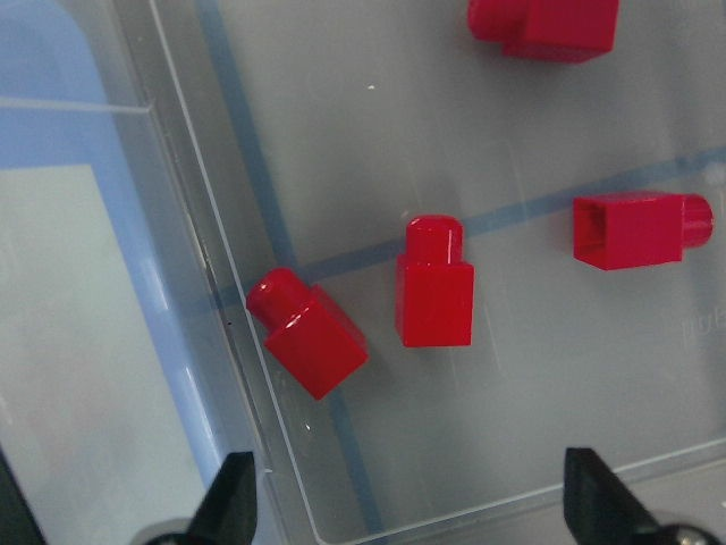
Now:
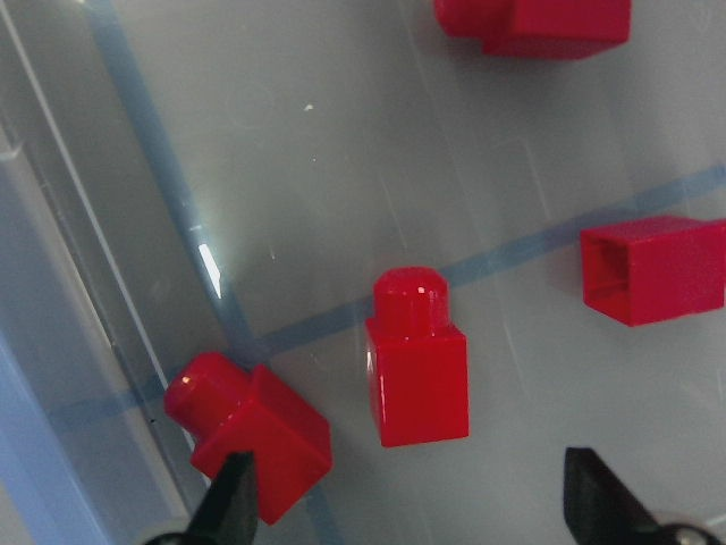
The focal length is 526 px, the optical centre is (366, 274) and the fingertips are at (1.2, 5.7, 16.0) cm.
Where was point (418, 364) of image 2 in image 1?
[435, 284]
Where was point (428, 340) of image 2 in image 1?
[445, 266]
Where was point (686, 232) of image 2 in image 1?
[653, 199]
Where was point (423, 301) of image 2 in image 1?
[444, 237]
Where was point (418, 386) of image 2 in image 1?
[433, 301]
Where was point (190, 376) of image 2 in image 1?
[266, 283]
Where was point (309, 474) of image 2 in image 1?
[349, 362]
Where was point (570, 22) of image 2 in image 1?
[565, 34]
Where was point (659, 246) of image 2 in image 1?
[630, 208]
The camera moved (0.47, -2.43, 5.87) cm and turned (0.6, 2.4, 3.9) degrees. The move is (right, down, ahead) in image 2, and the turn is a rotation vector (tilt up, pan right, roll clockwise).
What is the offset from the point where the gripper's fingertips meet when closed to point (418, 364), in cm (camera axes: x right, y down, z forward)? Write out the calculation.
In image 1: (435, 284)
Lens distortion: small
Without the rotation = (435, 284) rotated by (-0.6, -2.4, -3.9) degrees = (413, 286)
Disparity in y = 286 − 364 = -78 px
Pixels from centre = 286 − 274 = 12 px
Depth = (focal length × move down − pixels from centre × move ahead) ÷ disparity = (526 × (-2.43) − 12 × 5.87) ÷ (-78) = (-1278.18 − 70.44) ÷ (-78) = -1348.62 ÷ (-78) = 17.3 cm
Right of the camera = (x − centre x) × depth ÷ focal length = (418 − 366) × 17.3 ÷ 526 = 1.7 cm
Down from the camera = (y − centre y) × depth ÷ focal length = (364 − 274) × 17.3 ÷ 526 = 3.0 cm
Offset = (right, down, depth) − fingertips = (1.7, 3.0, 17.3) − (1.2, 5.7, 16.0) = (0.5, -2.7, 1.3) cm
Between the fingers? no
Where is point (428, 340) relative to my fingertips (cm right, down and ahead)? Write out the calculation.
In image 1: (445, 266)
Lens distortion: small
Without the rotation = (445, 266) rotated by (-0.6, -2.4, -3.9) degrees = (422, 267)
Disparity in y = 267 − 340 = -73 px
Pixels from centre = 267 − 274 = -7 px
Depth = (focal length × move down − pixels from centre × move ahead) ÷ disparity = (526 × (-2.43) − (-7) × 5.87) ÷ (-73) = (-1278.18 − (-41.09)) ÷ (-73) = -1237.09 ÷ (-73) = 16.9 cm
Right of the camera = (x − centre x) × depth ÷ focal length = (428 − 366) × 16.9 ÷ 526 = 2.0 cm
Down from the camera = (y − centre y) × depth ÷ focal length = (340 − 274) × 16.9 ÷ 526 = 2.1 cm
Offset = (right, down, depth) − fingertips = (2.0, 2.1, 16.9) − (1.2, 5.7, 16.0) = (0.8, -3.6, 0.9) cm
Between the fingers? no
